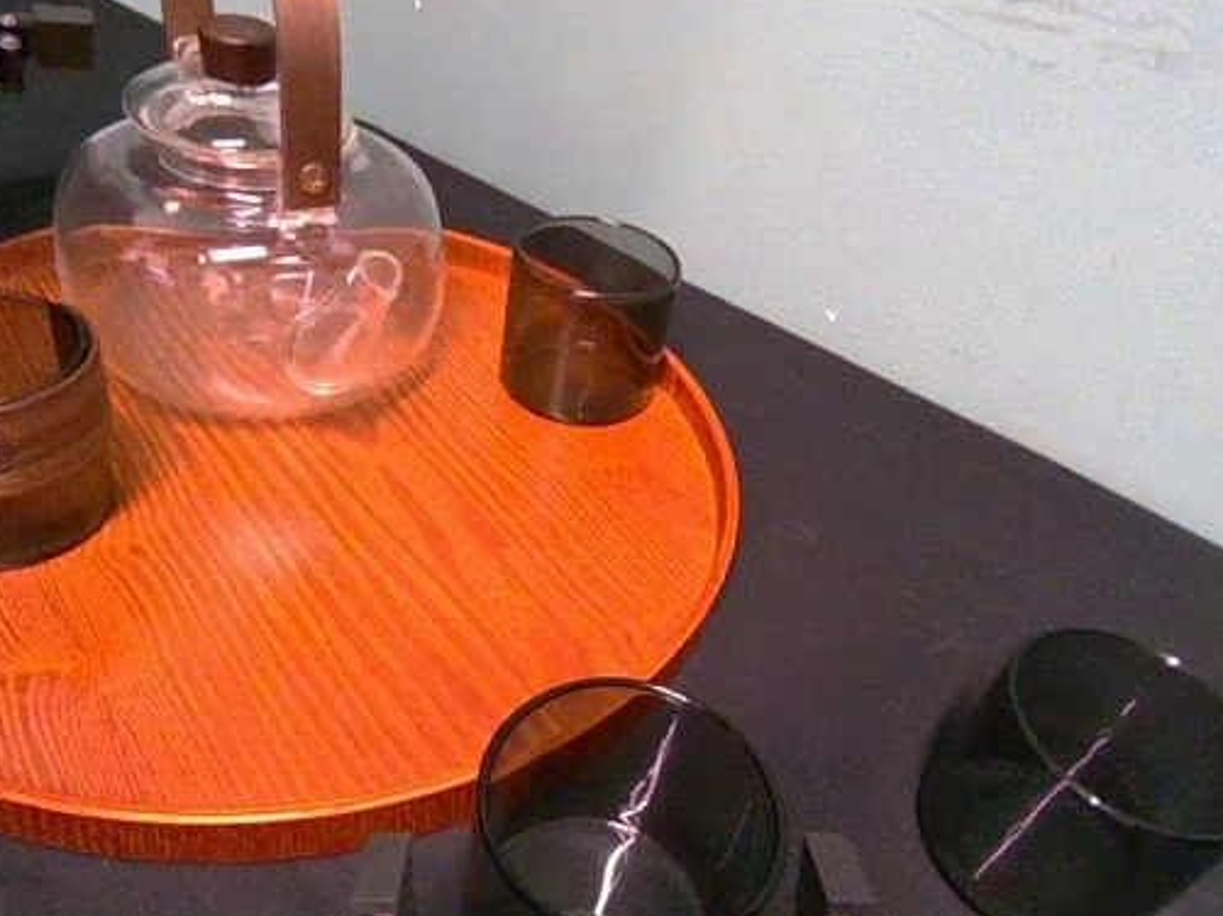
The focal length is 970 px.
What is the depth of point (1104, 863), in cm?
22.3
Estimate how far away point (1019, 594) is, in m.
0.36
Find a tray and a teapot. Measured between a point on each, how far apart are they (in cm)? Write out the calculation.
Tray: pixel (352, 619), depth ≈ 29.7 cm
Teapot: pixel (240, 252), depth ≈ 31.5 cm
Gap across the image ≈ 12.7 cm
Depth gap = 31.5 - 29.7 = 1.8 cm
Total distance = sqrt(gap across the image^2 + depth gap^2) = sqrt(12.7^2 + 1.8^2) = 12.8 cm
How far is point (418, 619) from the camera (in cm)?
30.1
